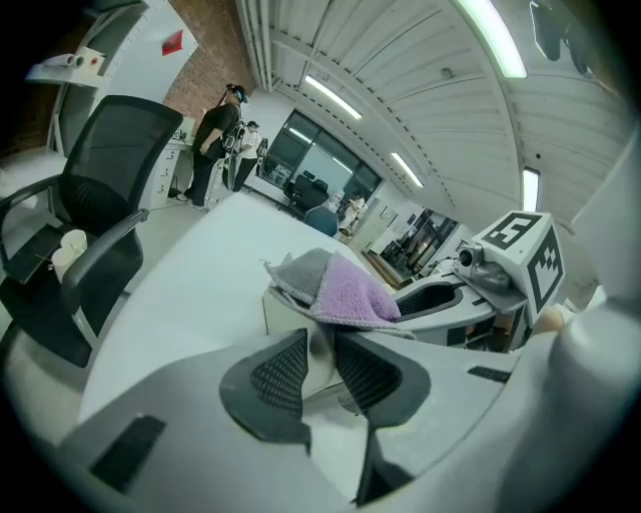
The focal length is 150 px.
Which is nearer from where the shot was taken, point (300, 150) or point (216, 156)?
point (216, 156)

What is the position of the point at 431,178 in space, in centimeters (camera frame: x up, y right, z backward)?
(185.8, 266.0, -299.0)

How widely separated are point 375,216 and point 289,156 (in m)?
3.261

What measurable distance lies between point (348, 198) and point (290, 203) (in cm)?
240.7

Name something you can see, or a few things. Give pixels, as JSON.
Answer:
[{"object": "cloth", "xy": [346, 292]}, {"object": "box", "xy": [286, 310]}]

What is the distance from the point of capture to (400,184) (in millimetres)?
4776

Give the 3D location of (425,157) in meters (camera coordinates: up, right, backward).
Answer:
(2.141, 2.271, -2.610)

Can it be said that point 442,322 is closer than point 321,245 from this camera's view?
Yes

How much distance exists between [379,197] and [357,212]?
1.412 meters

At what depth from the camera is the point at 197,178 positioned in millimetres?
1418

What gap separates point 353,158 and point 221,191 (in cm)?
392.2

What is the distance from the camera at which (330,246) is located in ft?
2.170

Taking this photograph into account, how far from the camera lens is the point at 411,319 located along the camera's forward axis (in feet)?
0.381

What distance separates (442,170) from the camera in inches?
101.31

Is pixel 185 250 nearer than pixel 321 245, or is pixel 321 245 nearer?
pixel 185 250

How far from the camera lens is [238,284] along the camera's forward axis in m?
0.209

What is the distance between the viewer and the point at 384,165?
4388 mm

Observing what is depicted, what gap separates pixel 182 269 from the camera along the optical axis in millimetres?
159
